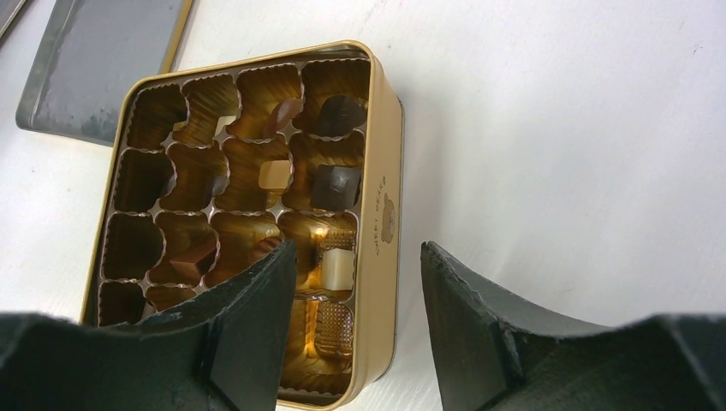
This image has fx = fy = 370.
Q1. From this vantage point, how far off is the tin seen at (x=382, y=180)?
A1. Roughly 19.4 centimetres

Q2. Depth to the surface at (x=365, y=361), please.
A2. Roughly 17.0 centimetres

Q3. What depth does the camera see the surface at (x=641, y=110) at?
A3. Roughly 19.0 centimetres

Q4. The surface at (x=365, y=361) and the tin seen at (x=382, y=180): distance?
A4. Roughly 8.9 centimetres

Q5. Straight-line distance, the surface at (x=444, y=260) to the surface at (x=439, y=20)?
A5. Roughly 19.0 centimetres

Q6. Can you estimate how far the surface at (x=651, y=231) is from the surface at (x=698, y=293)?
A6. Roughly 3.2 centimetres

